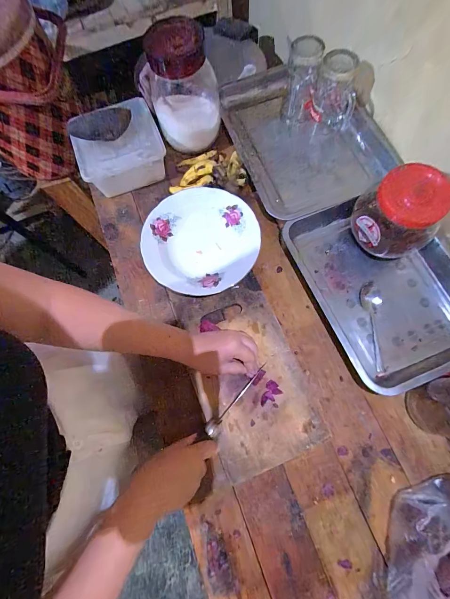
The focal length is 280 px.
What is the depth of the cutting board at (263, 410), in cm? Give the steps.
Edges: (229, 289), (277, 466)
True span parallel to the image plane ≈ 31.5 cm
Span in pixels = sqrt((277 - 229)^2 + (466 - 289)^2) = 183 px
Depth = focal length * true span / span in pixels = 280 * 31.5 / 183 = 48.2 cm
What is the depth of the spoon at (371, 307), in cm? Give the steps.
Edges: (365, 283), (385, 373)
True span parallel to the image plane ≈ 15.9 cm
Span in pixels = sqrt((385 - 365)^2 + (373 - 283)^2) = 92 px
Depth = focal length * true span / span in pixels = 280 * 15.9 / 92 = 48.4 cm
